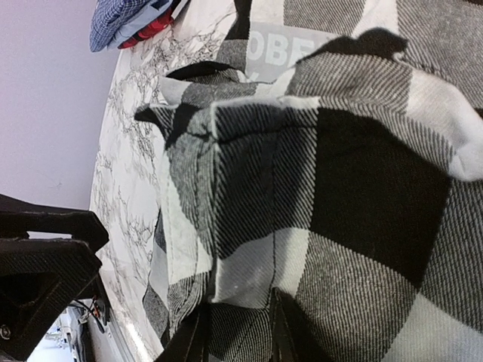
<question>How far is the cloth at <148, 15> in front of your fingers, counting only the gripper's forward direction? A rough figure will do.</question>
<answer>The remaining forward travel before the fingers are even with the cloth at <148, 15> is 23 cm.</answer>
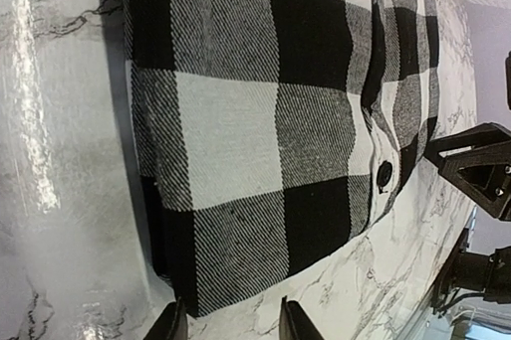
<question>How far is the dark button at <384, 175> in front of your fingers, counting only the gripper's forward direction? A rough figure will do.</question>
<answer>The remaining forward travel before the fingers are even with the dark button at <384, 175> is 7 cm.</answer>
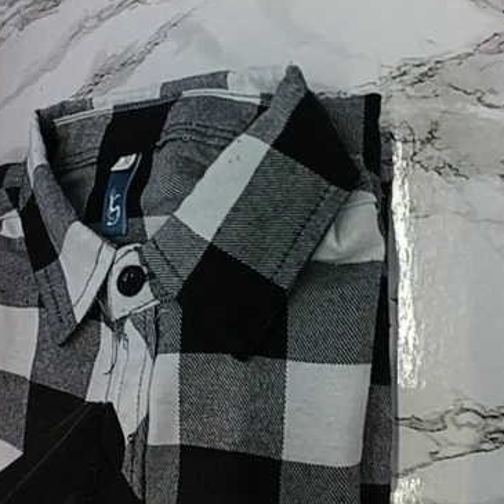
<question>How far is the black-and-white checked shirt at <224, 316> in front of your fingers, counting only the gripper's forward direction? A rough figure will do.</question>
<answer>The remaining forward travel before the fingers are even with the black-and-white checked shirt at <224, 316> is 6 cm.</answer>
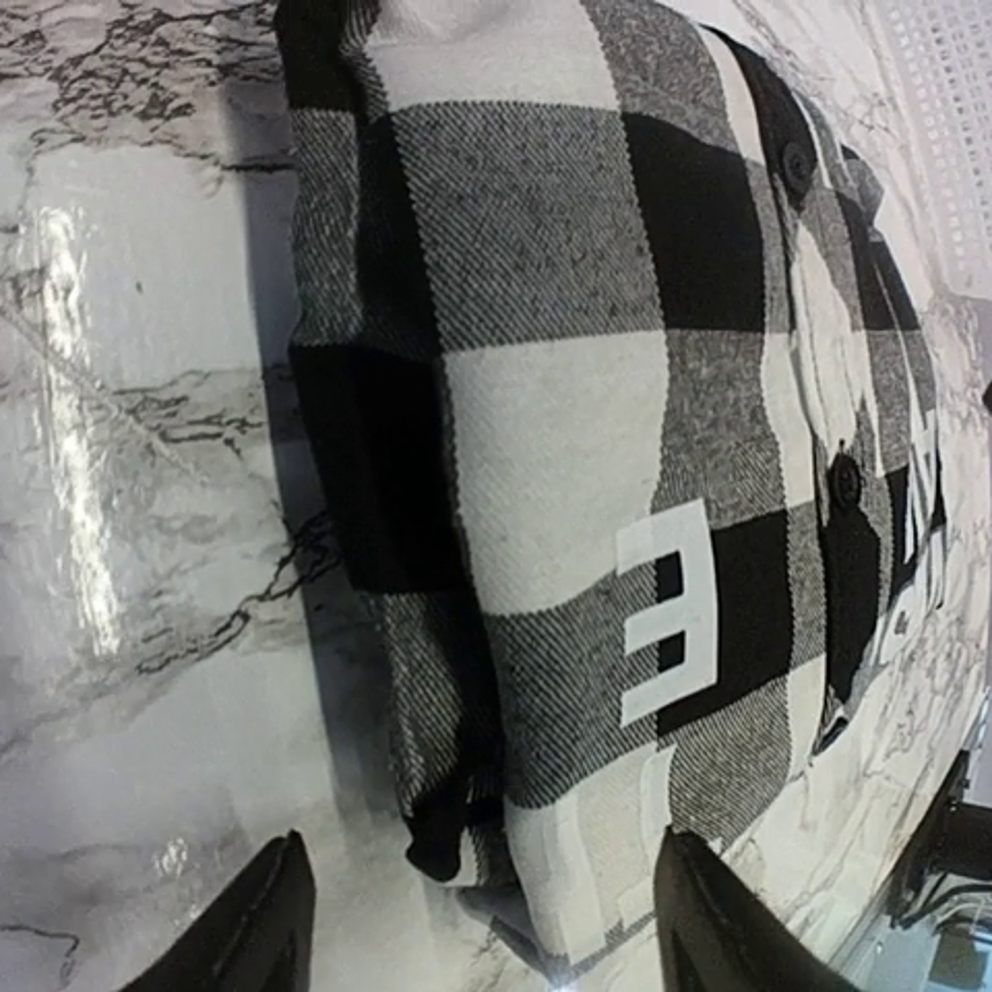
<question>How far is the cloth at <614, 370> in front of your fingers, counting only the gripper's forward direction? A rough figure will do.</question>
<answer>The remaining forward travel before the fingers are even with the cloth at <614, 370> is 4 cm.</answer>
